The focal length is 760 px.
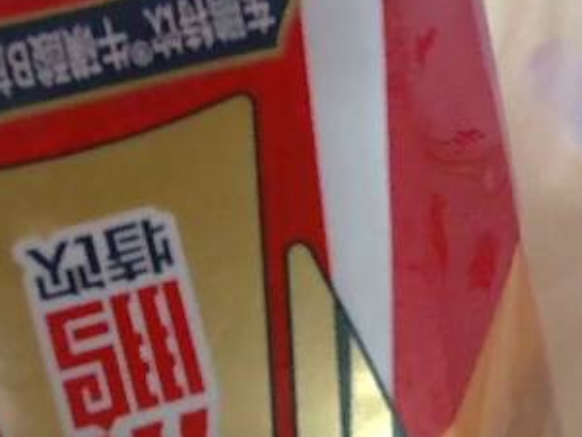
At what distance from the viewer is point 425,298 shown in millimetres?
62

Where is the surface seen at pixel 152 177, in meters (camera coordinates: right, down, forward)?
(-0.010, -0.003, 0.056)

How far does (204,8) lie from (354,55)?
12 millimetres

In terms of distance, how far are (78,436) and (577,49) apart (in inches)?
8.11

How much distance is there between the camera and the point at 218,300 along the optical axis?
2.28 inches

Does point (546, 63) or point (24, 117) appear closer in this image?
point (24, 117)

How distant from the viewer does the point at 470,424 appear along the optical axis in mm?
64

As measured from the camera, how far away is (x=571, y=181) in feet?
0.812

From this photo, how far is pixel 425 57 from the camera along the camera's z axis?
0.062 meters

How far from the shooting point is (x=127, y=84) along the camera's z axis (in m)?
0.055

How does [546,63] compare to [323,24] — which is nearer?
[323,24]

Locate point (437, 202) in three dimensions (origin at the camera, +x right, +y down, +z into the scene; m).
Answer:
(0.012, -0.001, 0.063)

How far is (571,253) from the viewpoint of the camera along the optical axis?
258 mm

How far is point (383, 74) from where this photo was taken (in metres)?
0.060

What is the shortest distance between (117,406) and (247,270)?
14 mm

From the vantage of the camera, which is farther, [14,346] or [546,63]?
[546,63]

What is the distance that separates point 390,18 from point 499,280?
24 millimetres

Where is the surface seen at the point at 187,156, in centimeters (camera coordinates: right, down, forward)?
(-0.8, -0.5, 5.7)

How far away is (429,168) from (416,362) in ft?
0.051

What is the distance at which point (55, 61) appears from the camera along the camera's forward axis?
5.4 centimetres
